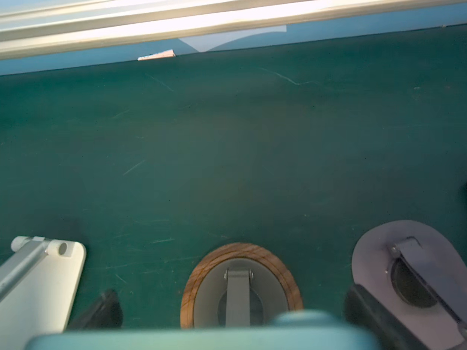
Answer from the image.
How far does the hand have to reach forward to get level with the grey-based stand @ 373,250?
8.6 cm
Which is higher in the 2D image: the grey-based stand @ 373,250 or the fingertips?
the grey-based stand @ 373,250
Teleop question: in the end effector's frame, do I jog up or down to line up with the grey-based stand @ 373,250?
down
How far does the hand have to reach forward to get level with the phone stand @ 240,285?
5.9 cm
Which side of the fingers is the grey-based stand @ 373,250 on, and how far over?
11.8 cm right
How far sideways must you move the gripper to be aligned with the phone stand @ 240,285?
1.1 cm right
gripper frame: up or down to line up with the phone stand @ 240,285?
down
